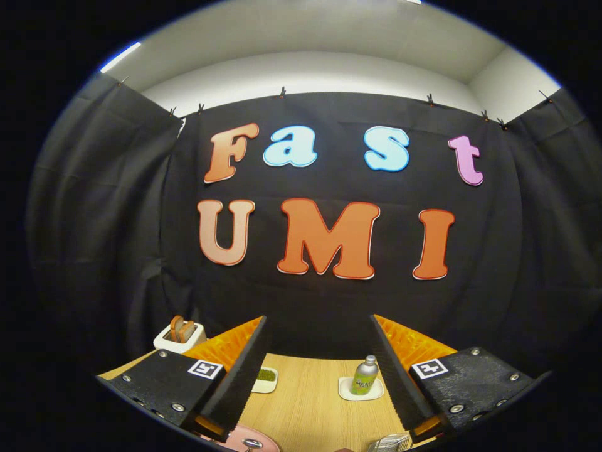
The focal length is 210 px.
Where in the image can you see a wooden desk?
[310, 402]

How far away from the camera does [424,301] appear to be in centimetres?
64.3

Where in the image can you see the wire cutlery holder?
(390,443)

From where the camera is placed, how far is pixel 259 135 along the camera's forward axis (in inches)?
33.92

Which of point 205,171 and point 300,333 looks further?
point 205,171

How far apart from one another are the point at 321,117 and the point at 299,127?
11.2 centimetres

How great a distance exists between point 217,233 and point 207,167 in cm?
38.2

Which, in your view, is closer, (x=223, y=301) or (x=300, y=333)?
(x=300, y=333)

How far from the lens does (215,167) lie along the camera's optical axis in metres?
0.894

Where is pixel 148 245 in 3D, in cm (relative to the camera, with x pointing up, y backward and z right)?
(-10.7, -87.5, -82.1)

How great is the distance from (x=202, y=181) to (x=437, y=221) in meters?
1.054

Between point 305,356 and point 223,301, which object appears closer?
point 305,356

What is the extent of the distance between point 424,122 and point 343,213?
655mm

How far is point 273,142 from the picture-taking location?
33.08 inches

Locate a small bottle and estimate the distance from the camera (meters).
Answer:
(364,375), 0.366 meters

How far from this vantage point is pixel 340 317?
708 millimetres

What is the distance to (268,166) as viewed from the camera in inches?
32.51

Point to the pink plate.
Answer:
[270,446]

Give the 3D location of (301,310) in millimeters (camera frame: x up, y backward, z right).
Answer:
(-377, -743, -3)

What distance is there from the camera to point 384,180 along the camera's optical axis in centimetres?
71.1

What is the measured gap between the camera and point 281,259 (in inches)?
30.49
